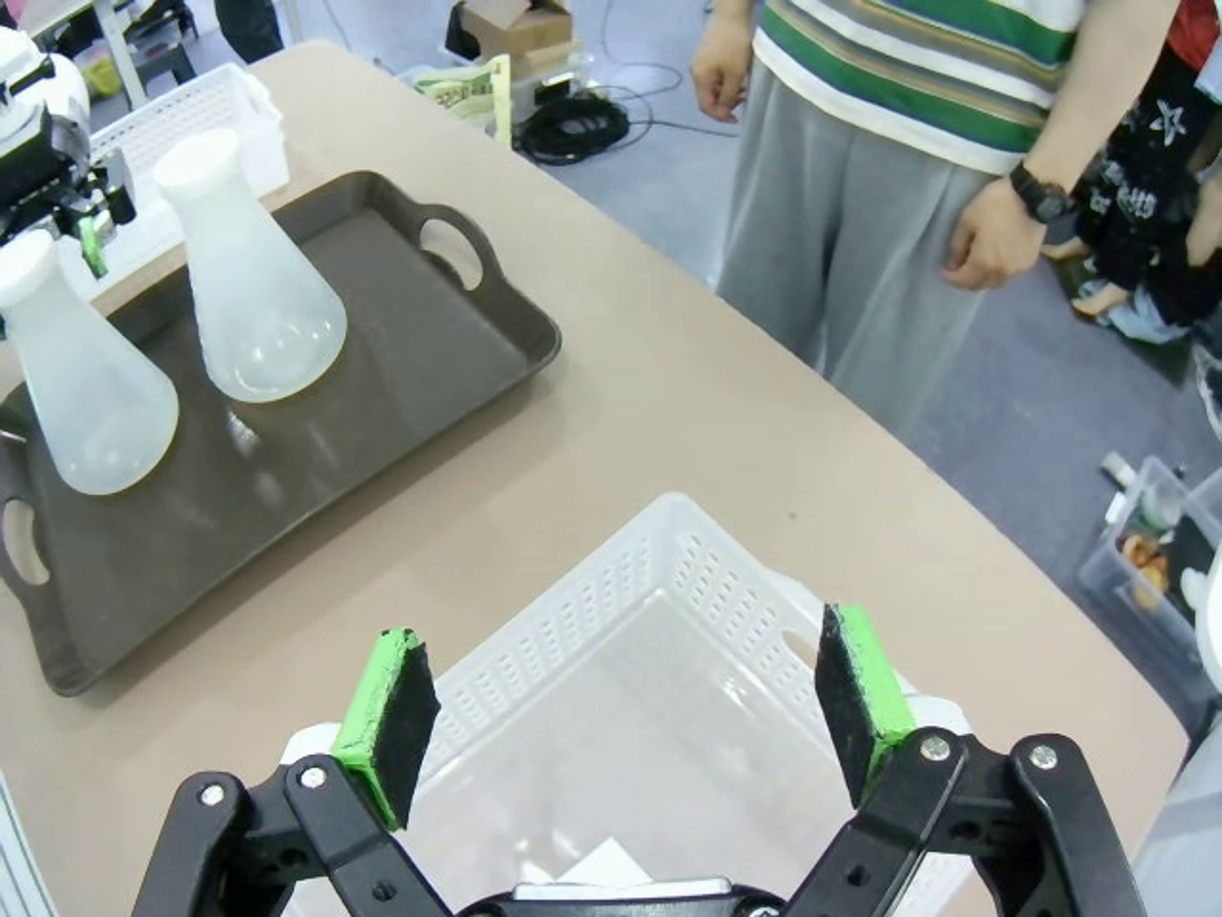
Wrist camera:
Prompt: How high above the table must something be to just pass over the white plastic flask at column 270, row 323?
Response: Its top is 7.0 in up.

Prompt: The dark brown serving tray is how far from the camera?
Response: Looks like 17.6 in.

